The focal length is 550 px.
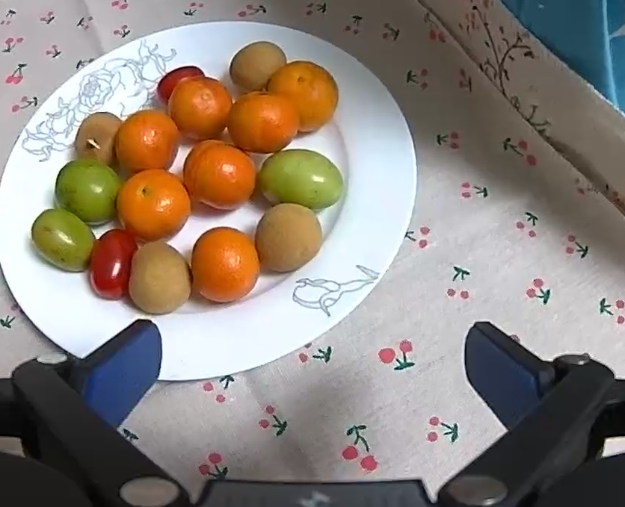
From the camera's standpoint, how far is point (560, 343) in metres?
0.214

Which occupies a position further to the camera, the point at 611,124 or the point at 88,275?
the point at 88,275

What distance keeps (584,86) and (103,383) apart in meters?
0.192

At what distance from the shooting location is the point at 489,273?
23.1 centimetres

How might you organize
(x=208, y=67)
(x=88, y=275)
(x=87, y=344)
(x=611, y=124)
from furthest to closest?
(x=208, y=67), (x=88, y=275), (x=87, y=344), (x=611, y=124)

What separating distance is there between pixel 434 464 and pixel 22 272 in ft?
0.628

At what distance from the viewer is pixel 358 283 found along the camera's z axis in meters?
0.220

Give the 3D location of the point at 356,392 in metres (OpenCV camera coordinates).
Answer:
(0.017, 0.054, 0.212)

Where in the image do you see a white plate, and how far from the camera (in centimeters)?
(380, 145), 25.3 centimeters

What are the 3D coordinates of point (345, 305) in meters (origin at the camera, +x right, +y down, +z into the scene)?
(0.013, 0.020, 0.215)

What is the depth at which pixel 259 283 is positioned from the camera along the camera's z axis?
0.231 metres

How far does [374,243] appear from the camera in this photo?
0.228m

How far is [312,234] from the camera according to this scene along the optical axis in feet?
0.722

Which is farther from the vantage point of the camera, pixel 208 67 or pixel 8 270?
pixel 208 67

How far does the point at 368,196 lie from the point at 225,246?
0.227 ft

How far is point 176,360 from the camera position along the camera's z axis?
8.22 inches

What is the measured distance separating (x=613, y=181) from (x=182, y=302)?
0.185 metres

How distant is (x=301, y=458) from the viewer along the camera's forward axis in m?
0.201
